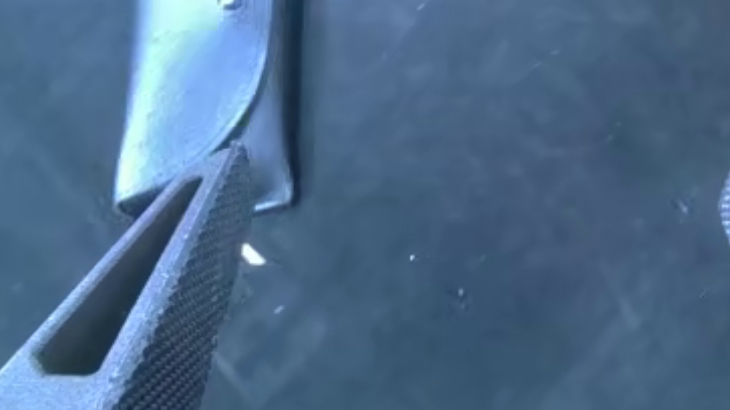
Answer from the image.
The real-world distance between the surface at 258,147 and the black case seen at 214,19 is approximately 2.2 inches.
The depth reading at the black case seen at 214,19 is 10.9 inches.
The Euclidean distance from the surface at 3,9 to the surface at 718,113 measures 13.8 inches.
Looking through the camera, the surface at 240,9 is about 10.9 inches away.
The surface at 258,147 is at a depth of 11.0 inches.
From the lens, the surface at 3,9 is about 14.1 inches away.
